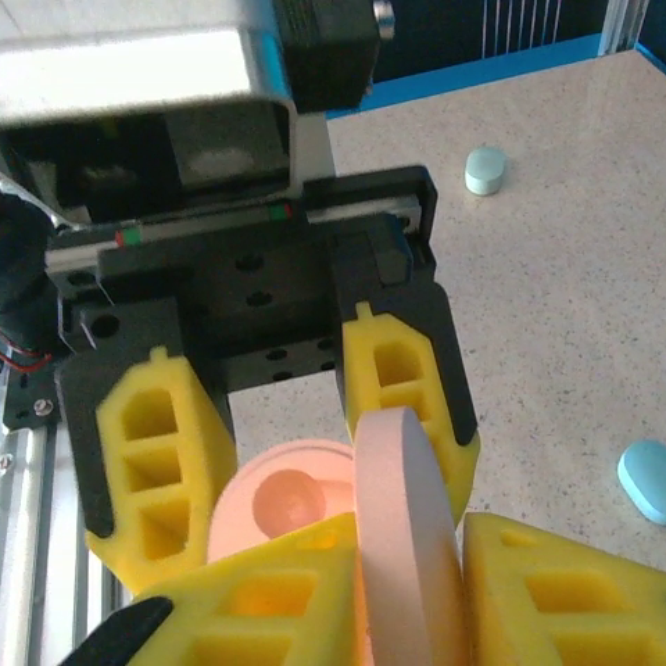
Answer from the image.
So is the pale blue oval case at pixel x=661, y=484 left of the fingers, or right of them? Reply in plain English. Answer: Confirmed: right.
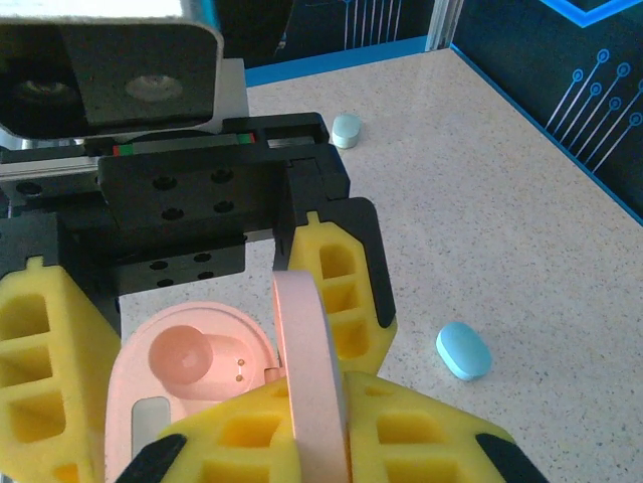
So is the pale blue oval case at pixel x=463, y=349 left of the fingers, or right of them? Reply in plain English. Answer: Confirmed: right.
